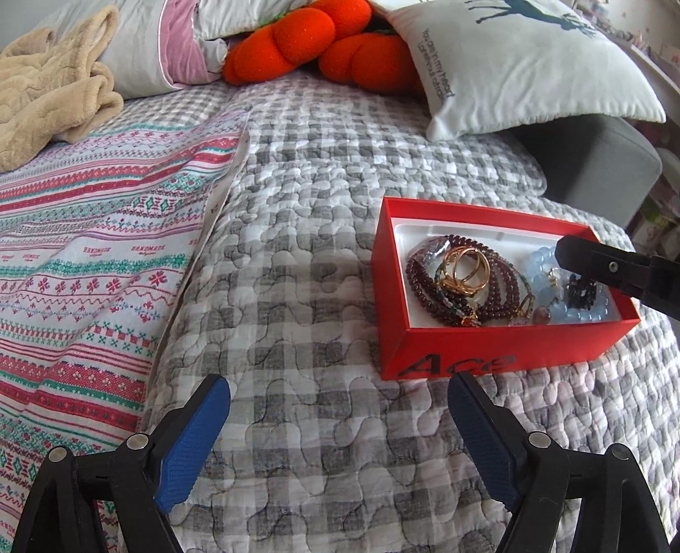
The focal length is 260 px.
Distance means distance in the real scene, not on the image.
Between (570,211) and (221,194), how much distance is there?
41.8cm

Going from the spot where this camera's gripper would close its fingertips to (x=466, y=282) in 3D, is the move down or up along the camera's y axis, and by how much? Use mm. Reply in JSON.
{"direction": "up", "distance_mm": 37}

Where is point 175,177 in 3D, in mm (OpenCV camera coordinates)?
(-199, -130, 322)

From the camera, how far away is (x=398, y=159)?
358mm

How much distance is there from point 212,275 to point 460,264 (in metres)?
0.172

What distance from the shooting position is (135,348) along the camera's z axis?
0.710 ft

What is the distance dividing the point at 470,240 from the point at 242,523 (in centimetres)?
21.2

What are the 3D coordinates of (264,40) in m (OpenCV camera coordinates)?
(-0.153, -0.491, 0.468)

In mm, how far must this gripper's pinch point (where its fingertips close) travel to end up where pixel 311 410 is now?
45

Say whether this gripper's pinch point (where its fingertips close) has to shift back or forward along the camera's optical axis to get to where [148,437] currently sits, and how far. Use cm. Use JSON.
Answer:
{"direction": "back", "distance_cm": 6.2}

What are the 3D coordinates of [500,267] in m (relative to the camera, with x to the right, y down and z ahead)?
(0.101, -0.012, 0.179)

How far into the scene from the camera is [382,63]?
45.3 centimetres

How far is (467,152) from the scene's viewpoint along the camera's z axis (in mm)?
385

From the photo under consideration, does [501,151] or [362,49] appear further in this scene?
[362,49]

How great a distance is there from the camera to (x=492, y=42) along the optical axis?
11.66 inches

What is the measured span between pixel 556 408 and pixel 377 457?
12.7cm

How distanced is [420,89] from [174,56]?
543 millimetres

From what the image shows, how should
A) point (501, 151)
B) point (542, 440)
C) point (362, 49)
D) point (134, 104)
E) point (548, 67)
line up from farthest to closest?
point (134, 104), point (362, 49), point (501, 151), point (548, 67), point (542, 440)

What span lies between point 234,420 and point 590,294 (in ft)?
0.763

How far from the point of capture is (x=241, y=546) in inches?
4.17

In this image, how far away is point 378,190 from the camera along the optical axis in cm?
28.0

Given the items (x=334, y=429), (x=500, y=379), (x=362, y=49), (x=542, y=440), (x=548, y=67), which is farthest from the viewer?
(x=362, y=49)

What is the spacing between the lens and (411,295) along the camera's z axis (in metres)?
0.164

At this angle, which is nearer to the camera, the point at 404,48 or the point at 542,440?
the point at 542,440

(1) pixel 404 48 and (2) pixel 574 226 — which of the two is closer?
(2) pixel 574 226

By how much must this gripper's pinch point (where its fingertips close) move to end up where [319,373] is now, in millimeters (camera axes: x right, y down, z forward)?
(-12, 15, 41)

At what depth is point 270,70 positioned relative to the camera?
0.521 m
